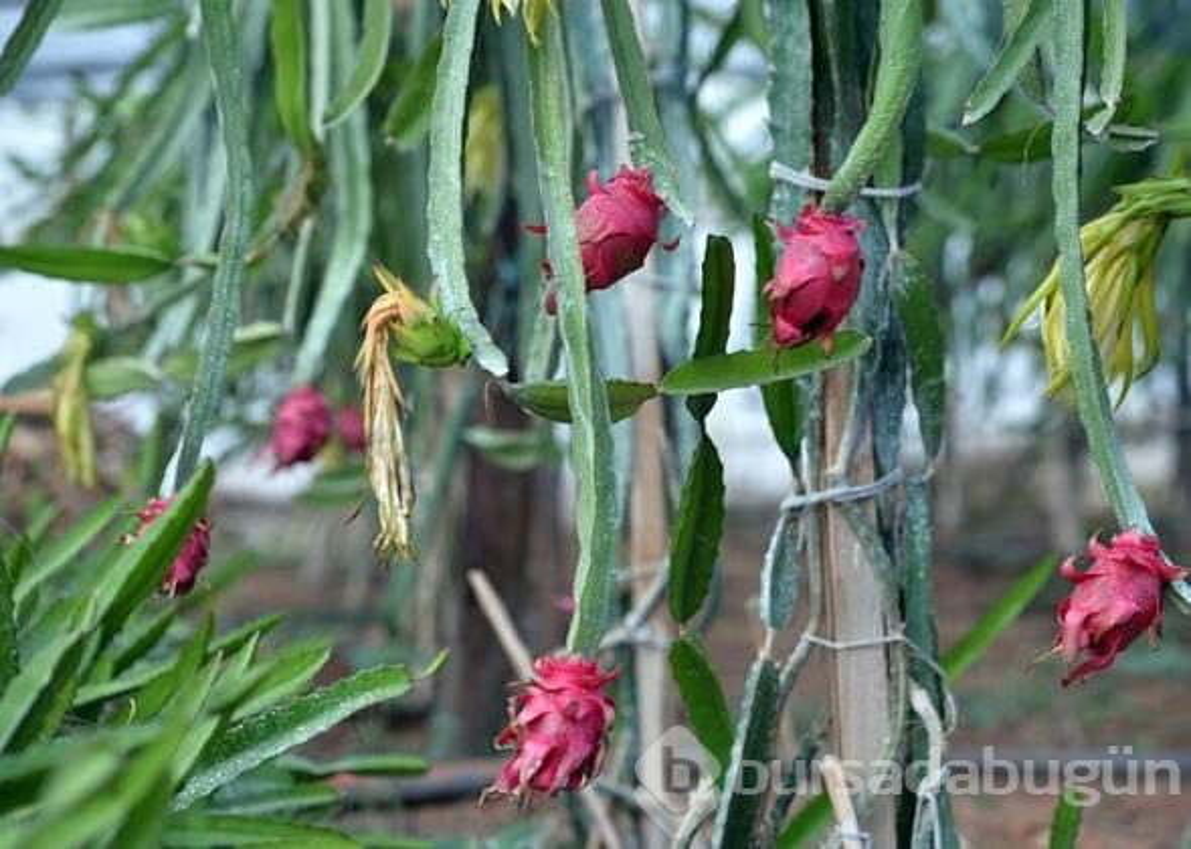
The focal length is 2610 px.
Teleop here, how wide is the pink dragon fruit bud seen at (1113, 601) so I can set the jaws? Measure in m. 0.09 m
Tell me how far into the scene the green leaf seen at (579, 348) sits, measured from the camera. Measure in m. 2.02 m
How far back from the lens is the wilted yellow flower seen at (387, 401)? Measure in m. 2.10 m
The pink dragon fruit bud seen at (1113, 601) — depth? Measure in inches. 79 in
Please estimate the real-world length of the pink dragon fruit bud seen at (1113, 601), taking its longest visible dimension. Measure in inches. 5 in
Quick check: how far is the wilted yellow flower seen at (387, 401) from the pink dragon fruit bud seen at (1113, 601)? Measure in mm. 594 mm
